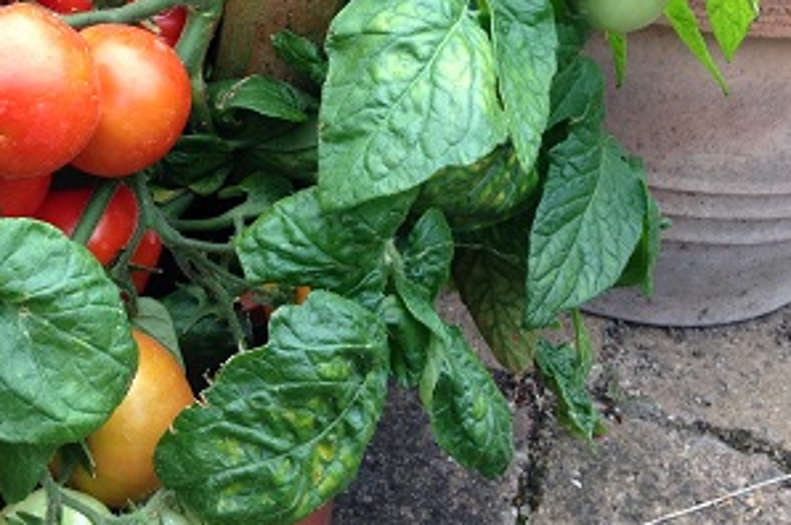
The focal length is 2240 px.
Query: Compute the real length of the orange tomato at (136, 428).
Result: approx. 5.2 cm
